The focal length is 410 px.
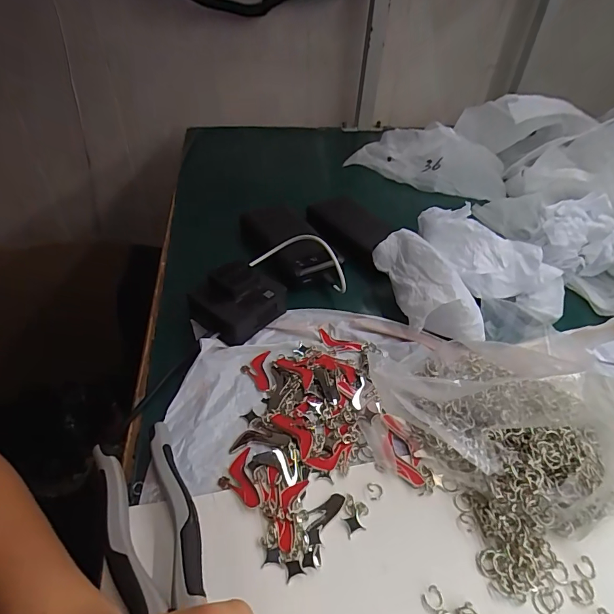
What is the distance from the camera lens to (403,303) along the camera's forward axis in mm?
413

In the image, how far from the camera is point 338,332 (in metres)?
0.417

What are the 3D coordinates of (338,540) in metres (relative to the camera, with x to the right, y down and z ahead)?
(0.021, 0.156, 0.275)

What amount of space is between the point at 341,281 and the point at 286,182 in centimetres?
65.1

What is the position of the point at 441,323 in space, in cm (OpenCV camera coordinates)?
(12.9, 1.5, 39.4)

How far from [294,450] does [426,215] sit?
0.324m

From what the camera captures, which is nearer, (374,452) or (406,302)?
(374,452)

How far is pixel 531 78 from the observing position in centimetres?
88.3

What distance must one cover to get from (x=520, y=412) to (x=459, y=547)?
113mm

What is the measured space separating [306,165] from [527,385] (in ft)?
2.605

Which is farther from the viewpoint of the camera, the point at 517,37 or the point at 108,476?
the point at 517,37

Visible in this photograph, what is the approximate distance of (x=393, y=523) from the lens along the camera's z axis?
0.285 m

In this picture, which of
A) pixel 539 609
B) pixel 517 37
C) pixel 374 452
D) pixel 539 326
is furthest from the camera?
pixel 517 37

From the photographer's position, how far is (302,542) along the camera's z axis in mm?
269

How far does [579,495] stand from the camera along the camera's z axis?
278 mm

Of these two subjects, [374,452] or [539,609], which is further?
[374,452]

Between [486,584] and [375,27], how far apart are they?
861mm

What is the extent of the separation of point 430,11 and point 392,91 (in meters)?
0.155

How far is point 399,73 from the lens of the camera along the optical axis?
898mm

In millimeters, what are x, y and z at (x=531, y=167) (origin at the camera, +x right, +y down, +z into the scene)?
(372, -231, 680)

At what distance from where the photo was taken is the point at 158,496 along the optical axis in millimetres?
292

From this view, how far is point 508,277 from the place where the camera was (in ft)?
1.425

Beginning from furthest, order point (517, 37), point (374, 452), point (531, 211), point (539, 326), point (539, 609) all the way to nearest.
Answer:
point (517, 37) > point (531, 211) > point (539, 326) > point (374, 452) > point (539, 609)
